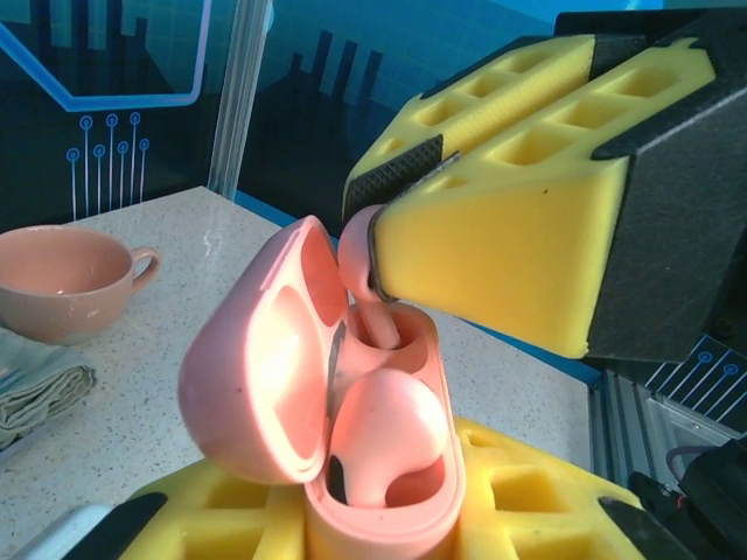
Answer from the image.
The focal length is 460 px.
**Which border of the frame, right or left, lies furthest from the salmon-pink charging case at <255, 368>?**
right

**Suppose a toy car drives from the salmon-pink charging case at <255, 368> straight to the photo's left side. Does it have to cross the middle of the photo?**
no

